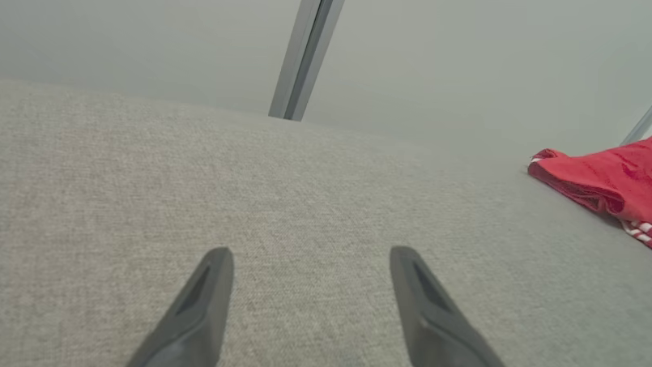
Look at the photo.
Seen from the camera, the garment at column 651, row 177 lies at a depth of 40.4 centimeters.
Measured from the camera, point column 59, row 147 is 17.6 centimeters away.
Point column 105, row 120 is at a depth of 21.7 centimeters.
